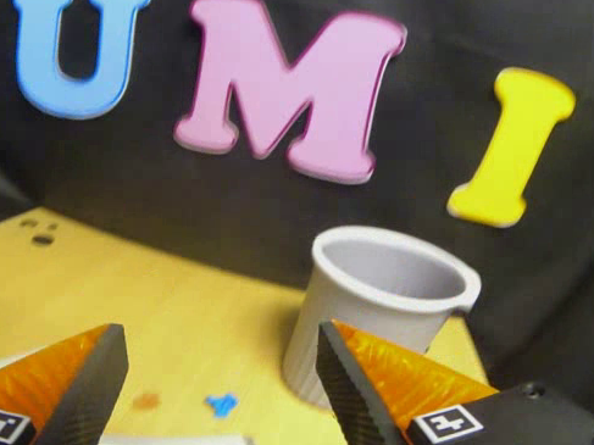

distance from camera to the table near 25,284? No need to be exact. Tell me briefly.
Roughly 23 in.

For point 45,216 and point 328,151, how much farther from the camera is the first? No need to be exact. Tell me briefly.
Point 45,216 sits 10 in further back.

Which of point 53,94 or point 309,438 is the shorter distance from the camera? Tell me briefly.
Point 309,438 is in front.

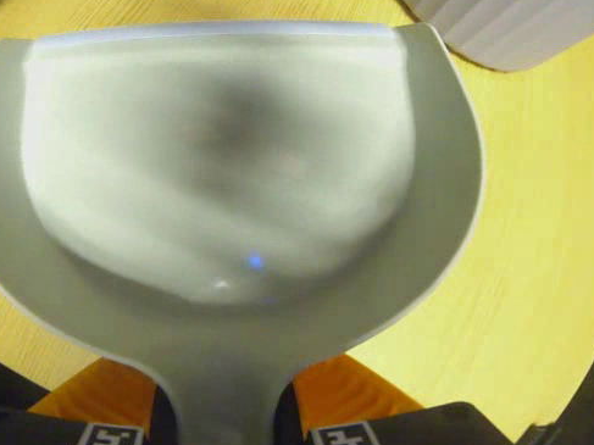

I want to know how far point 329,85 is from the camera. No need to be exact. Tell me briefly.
Depth: 7 in.

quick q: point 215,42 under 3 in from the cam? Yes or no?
No

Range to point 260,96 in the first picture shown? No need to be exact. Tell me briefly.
The depth is 22 in.

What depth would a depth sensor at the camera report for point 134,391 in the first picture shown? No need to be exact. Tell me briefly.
Approximately 18 in.

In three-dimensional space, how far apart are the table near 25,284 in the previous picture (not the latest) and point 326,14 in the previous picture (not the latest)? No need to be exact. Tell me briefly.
Around 29 in.

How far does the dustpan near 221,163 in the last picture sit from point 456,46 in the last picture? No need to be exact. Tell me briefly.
It's about 8 in.

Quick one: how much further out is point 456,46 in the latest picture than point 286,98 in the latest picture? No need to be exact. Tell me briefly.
My estimate is 3 in.

